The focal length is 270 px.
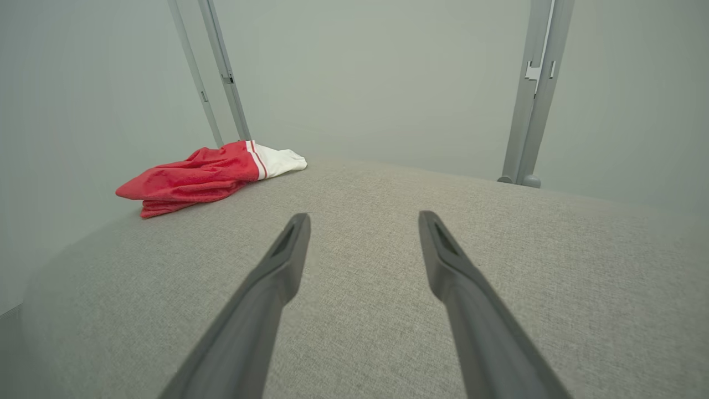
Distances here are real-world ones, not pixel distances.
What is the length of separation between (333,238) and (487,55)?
0.559m

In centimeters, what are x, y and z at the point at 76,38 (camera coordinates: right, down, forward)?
(-70.3, -40.9, 64.9)

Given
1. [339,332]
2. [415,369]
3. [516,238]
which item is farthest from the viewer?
[516,238]

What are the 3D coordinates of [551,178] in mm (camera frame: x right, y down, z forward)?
(478, -50, 650)

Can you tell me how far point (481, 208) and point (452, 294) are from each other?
296 millimetres

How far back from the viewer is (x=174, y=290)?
283 mm

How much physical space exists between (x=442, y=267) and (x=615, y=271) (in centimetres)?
25.9

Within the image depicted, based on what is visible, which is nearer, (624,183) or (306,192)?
(306,192)

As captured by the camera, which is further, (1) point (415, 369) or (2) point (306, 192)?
(2) point (306, 192)

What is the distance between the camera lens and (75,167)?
2.320ft

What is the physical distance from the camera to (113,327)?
0.259 m

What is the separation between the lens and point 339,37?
752 mm

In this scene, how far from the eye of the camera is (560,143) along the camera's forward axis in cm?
60.8

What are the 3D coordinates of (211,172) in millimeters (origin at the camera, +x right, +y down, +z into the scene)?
(-224, -41, 429)

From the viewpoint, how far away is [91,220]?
0.762m

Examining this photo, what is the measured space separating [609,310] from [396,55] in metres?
0.677

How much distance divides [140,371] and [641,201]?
893 mm

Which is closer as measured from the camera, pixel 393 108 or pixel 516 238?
pixel 516 238

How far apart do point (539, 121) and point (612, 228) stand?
0.401m

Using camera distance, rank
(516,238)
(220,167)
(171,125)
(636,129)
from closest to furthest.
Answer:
(516,238) → (220,167) → (636,129) → (171,125)

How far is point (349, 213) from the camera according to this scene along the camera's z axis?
0.355 m

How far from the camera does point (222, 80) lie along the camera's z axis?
102.4cm

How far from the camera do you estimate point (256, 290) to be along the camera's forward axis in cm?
7.3
